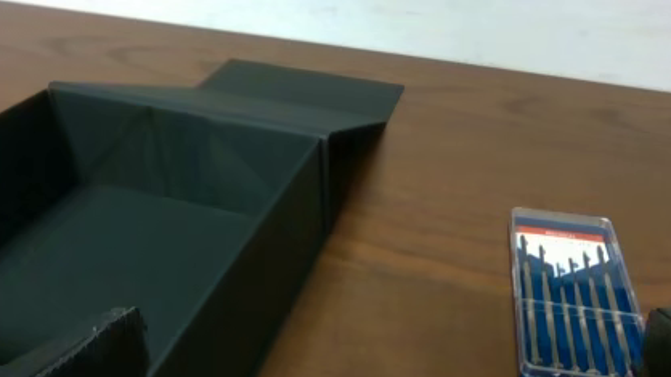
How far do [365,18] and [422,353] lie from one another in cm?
41.4

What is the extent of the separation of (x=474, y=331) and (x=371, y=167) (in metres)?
0.170

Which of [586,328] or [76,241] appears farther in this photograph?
[76,241]

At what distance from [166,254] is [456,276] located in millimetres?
186

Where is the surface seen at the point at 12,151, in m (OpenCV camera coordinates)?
(-0.202, -0.024, 0.347)

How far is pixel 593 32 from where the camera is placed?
1.674 feet

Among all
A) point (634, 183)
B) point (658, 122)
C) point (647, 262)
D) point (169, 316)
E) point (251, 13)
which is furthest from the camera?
point (251, 13)

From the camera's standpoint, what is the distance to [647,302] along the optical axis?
30.9 centimetres

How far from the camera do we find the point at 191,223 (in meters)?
0.370

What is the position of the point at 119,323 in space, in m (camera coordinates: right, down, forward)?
(-0.036, 0.023, 0.093)

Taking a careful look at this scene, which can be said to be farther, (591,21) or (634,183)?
(591,21)

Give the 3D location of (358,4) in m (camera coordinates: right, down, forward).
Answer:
(0.027, -0.208, 0.578)

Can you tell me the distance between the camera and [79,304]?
0.317 meters

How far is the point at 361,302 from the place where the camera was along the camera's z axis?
0.316 metres

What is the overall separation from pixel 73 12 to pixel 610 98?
0.673m

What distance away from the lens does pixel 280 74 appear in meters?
0.557

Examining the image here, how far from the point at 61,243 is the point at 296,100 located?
0.240 m

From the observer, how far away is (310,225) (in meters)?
0.321

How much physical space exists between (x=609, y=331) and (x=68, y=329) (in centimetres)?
30.0

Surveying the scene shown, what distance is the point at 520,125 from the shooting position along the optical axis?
477 mm

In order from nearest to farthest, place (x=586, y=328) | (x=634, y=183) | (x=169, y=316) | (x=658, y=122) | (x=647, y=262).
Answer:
(x=586, y=328) → (x=169, y=316) → (x=647, y=262) → (x=634, y=183) → (x=658, y=122)

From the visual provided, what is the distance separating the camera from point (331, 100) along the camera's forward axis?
0.511 m

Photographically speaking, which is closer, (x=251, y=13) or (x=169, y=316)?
(x=169, y=316)
